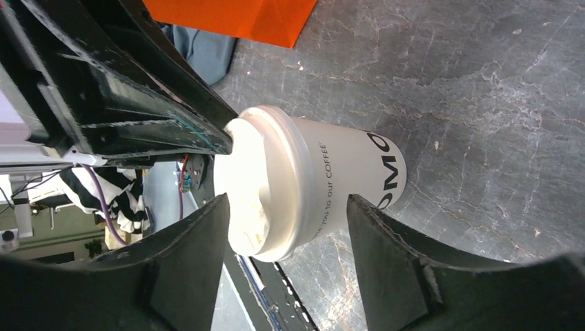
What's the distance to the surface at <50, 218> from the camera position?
I'd estimate 441.5 centimetres.
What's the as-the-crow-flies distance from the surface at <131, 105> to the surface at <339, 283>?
Around 22.9 centimetres, point to point.
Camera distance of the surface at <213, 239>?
It's 11.4 centimetres away.
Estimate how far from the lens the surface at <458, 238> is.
It's roughly 19.2 centimetres from the lens.
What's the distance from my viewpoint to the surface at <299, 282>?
Somewhere near 32.9 centimetres.
